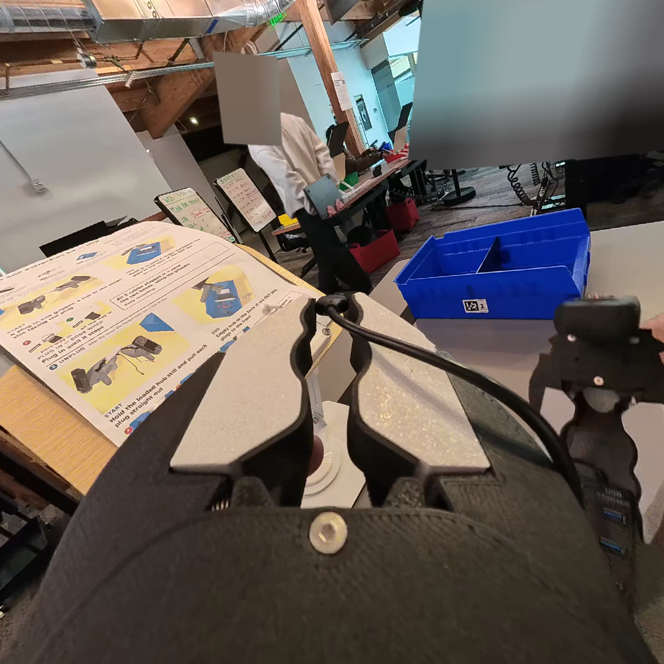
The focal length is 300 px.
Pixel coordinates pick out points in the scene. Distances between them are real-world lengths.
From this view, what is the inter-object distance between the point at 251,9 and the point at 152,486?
4860mm

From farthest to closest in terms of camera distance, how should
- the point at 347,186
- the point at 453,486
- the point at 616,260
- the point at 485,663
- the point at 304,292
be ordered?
the point at 347,186 > the point at 616,260 > the point at 304,292 > the point at 453,486 > the point at 485,663

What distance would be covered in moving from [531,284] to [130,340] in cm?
55.1

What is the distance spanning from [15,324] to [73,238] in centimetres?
118.2

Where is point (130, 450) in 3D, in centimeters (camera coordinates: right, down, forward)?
(-4.4, 2.6, 6.6)

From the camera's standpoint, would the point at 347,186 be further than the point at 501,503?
Yes

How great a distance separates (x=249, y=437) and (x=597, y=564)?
66mm

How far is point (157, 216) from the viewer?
140.4 cm

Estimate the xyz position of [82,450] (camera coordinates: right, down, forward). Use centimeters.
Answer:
(-22.0, 10.4, 26.8)

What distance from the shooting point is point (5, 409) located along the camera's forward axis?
26.9cm

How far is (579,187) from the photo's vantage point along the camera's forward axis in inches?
63.06

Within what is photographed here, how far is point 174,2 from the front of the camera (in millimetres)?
2647

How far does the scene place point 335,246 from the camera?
93.37 inches

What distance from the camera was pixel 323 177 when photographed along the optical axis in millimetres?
2025

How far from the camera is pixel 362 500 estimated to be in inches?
15.09

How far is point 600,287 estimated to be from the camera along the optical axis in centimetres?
50.3

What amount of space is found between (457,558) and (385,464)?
0.075 feet

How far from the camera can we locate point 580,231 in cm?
54.8

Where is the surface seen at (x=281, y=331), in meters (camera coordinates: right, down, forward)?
(-0.017, 0.000, 0.102)

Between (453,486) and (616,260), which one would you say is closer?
(453,486)

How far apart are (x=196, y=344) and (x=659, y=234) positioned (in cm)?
80.4

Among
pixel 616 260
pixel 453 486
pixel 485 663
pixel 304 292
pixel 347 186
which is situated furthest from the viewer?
pixel 347 186
